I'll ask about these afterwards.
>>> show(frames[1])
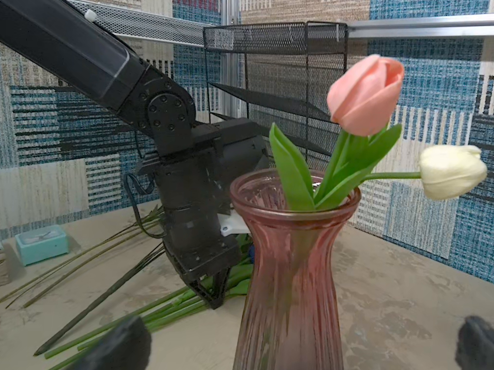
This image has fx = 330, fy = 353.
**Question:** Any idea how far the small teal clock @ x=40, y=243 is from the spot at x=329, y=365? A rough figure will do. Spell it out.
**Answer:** Fifty centimetres.

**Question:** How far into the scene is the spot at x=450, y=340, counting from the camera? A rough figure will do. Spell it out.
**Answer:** Thirty-nine centimetres.

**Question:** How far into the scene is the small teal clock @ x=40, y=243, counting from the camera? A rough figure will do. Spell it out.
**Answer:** Fifty-nine centimetres.

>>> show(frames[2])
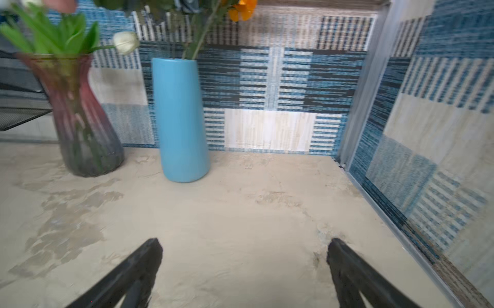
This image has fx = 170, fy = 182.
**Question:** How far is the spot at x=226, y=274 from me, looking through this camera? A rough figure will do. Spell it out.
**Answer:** Twenty-two centimetres.

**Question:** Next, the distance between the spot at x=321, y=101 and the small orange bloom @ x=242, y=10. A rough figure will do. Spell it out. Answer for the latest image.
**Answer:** Twenty-eight centimetres.

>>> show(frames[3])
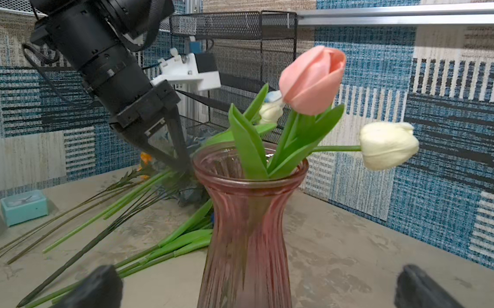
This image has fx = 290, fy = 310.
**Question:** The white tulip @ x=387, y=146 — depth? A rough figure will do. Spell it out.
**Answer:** Twenty-one centimetres.

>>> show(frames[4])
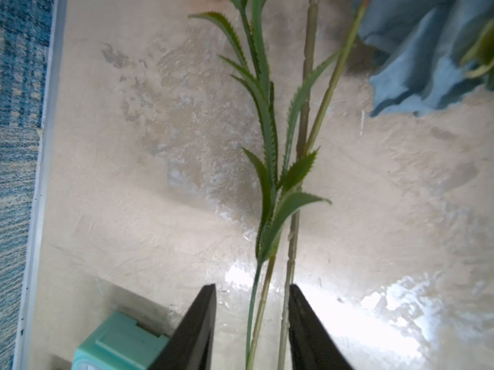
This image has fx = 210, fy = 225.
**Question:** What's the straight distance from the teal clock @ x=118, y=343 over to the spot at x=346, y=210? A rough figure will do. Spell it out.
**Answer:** Sixteen centimetres.

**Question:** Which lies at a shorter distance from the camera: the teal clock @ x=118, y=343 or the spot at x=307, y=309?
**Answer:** The spot at x=307, y=309.

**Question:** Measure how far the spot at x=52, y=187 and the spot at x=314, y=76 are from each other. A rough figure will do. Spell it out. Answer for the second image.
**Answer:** Sixty-one centimetres.

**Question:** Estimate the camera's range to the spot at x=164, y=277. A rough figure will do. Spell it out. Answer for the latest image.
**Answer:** Fourteen centimetres.

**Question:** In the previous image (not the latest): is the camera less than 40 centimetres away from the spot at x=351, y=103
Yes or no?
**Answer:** No.

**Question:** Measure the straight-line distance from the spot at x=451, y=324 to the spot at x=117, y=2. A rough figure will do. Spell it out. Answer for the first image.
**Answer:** Eighty-three centimetres.

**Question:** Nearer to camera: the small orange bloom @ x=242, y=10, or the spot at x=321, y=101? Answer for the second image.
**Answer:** The small orange bloom @ x=242, y=10.

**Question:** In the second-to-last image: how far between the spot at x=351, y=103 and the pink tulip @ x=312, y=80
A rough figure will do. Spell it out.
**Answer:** Fifty-one centimetres.

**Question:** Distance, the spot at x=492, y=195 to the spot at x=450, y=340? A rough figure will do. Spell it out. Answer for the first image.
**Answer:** Twenty-five centimetres.

